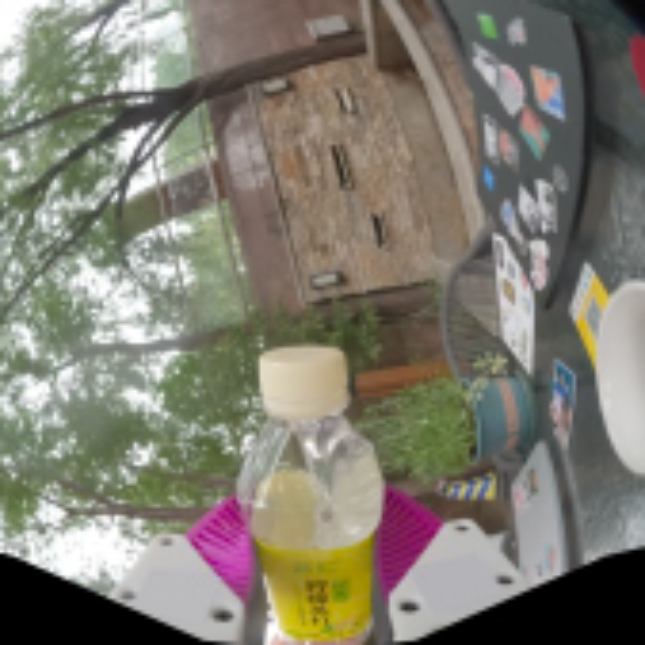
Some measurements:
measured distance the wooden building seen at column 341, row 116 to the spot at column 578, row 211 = 3.28m.
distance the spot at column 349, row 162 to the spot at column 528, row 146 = 3.01m.
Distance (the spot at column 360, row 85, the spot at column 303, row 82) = 0.61m.
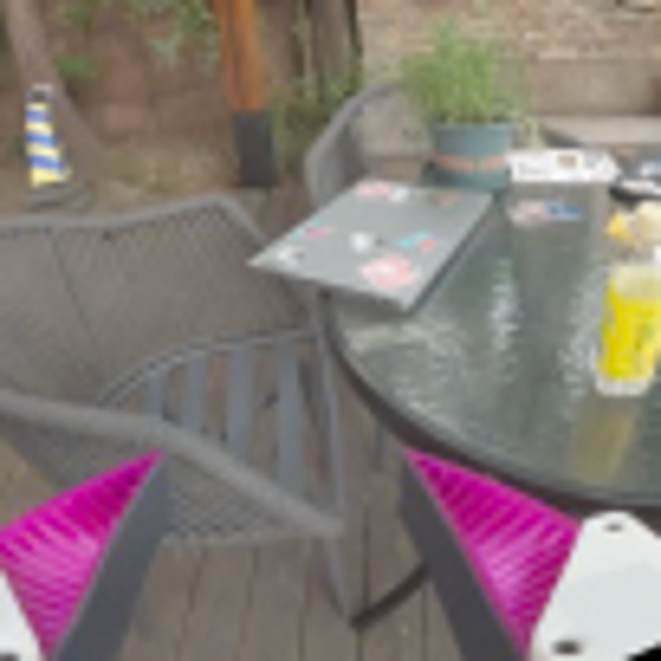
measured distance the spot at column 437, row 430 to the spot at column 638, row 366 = 0.19m.
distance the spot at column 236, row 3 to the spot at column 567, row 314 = 2.39m.
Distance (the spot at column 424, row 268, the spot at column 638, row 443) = 0.33m.
